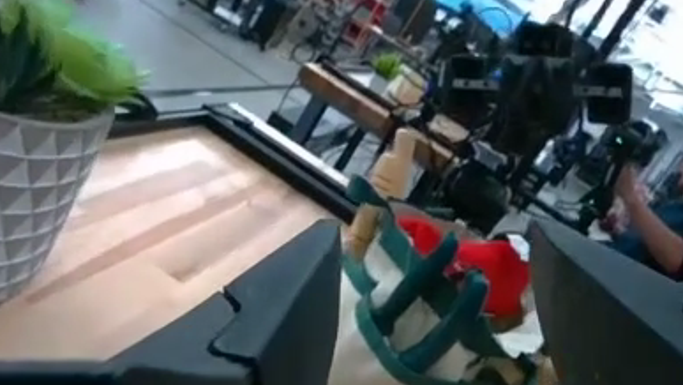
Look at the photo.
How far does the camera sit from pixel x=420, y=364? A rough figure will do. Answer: ~0.33 meters
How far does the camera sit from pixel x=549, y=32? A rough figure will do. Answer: ~0.59 meters
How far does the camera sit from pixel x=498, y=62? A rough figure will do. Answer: ~0.61 meters
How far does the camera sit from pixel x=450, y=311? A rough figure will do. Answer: ~0.32 meters
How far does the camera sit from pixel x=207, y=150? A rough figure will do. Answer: ~0.74 meters
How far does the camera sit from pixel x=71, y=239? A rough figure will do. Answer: ~0.44 meters
